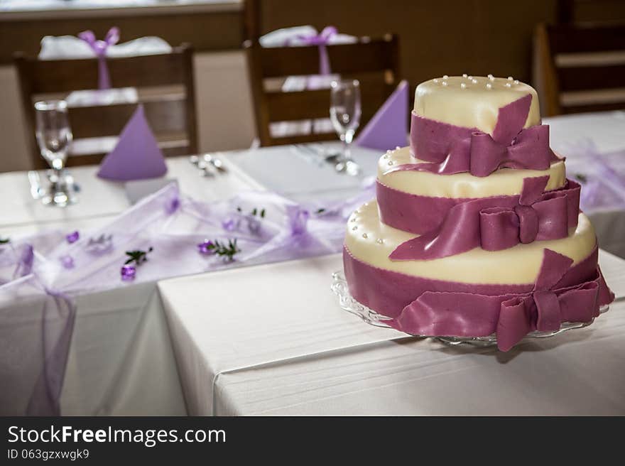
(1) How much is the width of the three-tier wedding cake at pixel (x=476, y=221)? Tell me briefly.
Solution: Approximately 0.30 metres.
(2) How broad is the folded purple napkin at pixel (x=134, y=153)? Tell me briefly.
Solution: Looks like 0.10 metres.
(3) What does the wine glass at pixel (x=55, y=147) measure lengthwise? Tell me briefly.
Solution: It's 0.18 metres long.
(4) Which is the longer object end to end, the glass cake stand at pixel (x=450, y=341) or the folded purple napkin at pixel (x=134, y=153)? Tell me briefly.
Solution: That's the glass cake stand.
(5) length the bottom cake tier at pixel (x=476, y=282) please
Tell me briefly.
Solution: My estimate is 0.29 metres.
